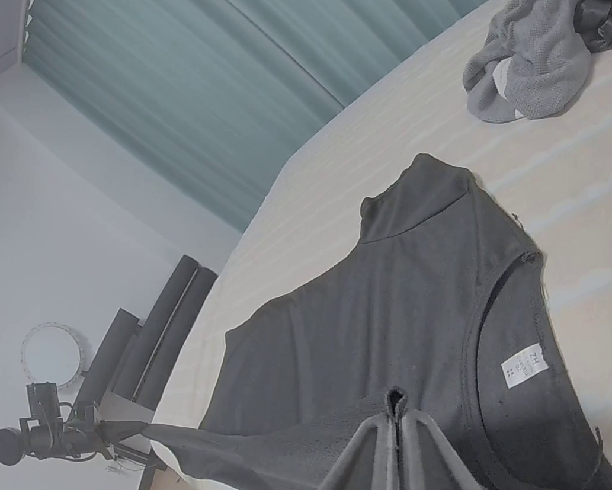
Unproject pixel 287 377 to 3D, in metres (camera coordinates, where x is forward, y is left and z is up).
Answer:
(0.399, 0.030, -0.176)

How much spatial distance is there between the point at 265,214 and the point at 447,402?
1.123 metres

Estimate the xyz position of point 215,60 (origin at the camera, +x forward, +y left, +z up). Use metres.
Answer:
(1.729, 0.591, 1.094)

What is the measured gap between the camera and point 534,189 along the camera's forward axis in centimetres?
23.0

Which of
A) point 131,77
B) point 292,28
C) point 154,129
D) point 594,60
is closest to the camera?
point 594,60

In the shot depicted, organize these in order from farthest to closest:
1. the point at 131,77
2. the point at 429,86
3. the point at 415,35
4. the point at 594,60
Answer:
the point at 131,77 → the point at 415,35 → the point at 429,86 → the point at 594,60

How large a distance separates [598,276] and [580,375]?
0.070 meters

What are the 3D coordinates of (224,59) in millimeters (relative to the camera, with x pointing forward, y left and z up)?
(1709, 531, 1084)

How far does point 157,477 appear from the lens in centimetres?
203.1

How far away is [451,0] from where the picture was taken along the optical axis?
1.063 meters

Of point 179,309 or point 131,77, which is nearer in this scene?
point 131,77

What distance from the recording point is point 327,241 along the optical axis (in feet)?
1.839

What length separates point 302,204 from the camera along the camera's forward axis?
2.832 feet

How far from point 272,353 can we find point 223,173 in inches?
85.56

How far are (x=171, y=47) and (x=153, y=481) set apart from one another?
3101 mm

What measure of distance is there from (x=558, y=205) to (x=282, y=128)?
1913 millimetres

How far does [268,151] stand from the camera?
2.117m

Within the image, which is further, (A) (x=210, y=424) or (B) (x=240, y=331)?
(B) (x=240, y=331)

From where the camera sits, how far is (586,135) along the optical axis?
8.02 inches

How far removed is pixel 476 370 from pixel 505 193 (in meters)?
0.179

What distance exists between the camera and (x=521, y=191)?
0.243m

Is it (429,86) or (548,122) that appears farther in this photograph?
(429,86)

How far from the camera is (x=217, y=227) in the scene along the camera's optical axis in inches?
110.93
